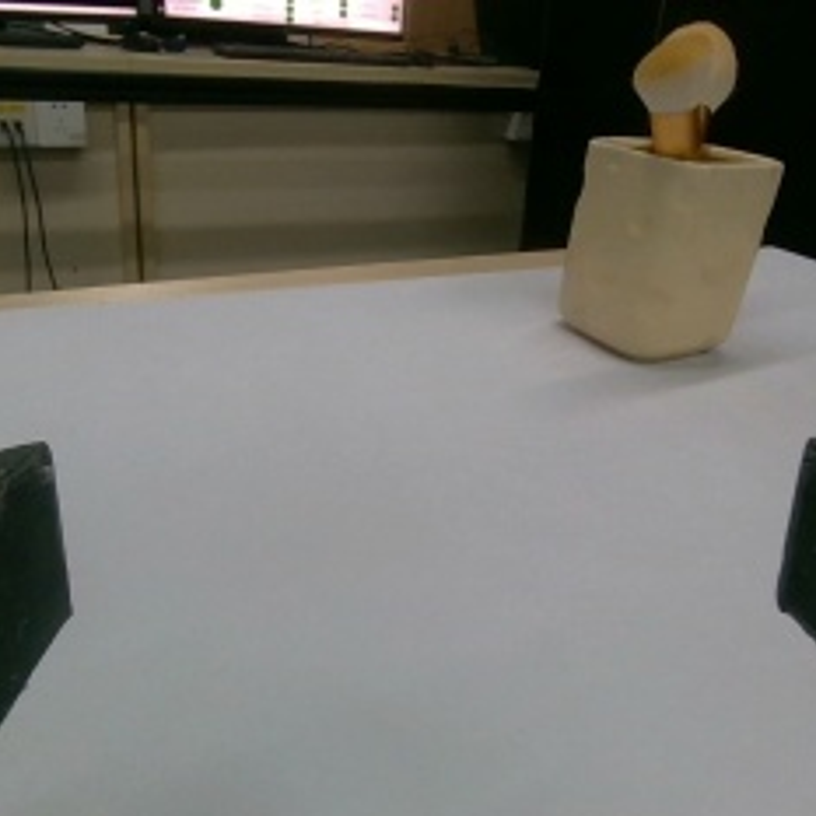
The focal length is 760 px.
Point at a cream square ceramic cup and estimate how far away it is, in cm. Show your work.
Pixel: (674, 215)
Edge pixels: (643, 360), (685, 161)
Size in pixels = √((685 − 643)² + (360 − 161)²) = 203 px
Actual size ≈ 10.5 cm
Depth = focal length × actual size ÷ size in pixels = 760 × 10.5 ÷ 203 = 39.3 cm
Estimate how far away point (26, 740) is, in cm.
18.6
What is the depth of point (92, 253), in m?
1.501
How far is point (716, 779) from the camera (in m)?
0.189
